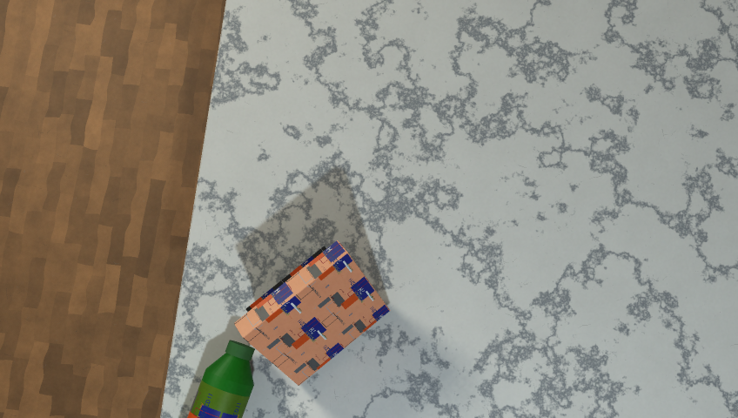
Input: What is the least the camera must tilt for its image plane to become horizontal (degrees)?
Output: 8
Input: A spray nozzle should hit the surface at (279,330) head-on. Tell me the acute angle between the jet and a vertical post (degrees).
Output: 57
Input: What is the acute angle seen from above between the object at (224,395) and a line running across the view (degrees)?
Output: 70
